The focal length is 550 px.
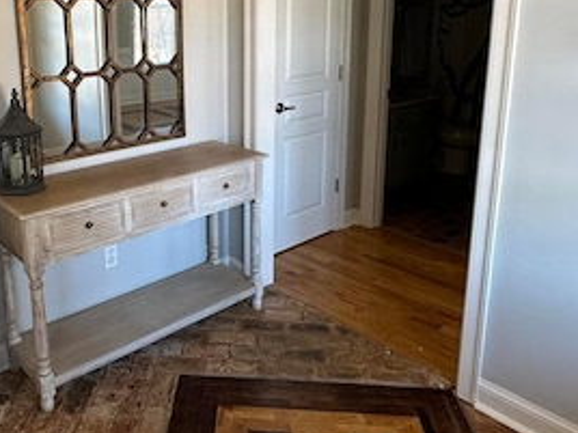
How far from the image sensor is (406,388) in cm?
241

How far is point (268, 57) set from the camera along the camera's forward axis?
8.82 ft

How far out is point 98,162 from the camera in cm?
236

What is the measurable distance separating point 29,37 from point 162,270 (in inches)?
53.7

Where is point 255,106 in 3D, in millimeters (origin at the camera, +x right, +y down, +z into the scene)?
(-192, -576, 2746)

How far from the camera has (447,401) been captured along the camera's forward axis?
93.0 inches

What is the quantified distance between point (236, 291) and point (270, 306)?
8.6 inches

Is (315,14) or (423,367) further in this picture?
(315,14)

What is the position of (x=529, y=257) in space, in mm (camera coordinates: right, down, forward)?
(779, 109, 2062)

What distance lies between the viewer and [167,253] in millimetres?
2859

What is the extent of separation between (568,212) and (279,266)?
67.2 inches

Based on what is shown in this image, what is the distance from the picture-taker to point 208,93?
273 centimetres

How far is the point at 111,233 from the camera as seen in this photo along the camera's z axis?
210cm

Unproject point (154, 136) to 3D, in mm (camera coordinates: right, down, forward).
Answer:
(-669, -398, 2558)

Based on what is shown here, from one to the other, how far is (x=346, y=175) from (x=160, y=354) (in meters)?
1.85

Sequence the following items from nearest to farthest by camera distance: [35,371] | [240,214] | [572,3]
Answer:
[572,3] → [35,371] → [240,214]

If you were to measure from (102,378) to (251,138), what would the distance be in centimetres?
132

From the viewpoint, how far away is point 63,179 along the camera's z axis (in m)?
2.16

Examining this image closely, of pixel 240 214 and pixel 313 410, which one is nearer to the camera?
pixel 313 410

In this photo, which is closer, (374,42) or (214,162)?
(214,162)

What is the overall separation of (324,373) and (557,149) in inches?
49.3

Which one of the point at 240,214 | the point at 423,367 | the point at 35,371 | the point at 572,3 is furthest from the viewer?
the point at 240,214

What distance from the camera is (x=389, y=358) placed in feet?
8.50
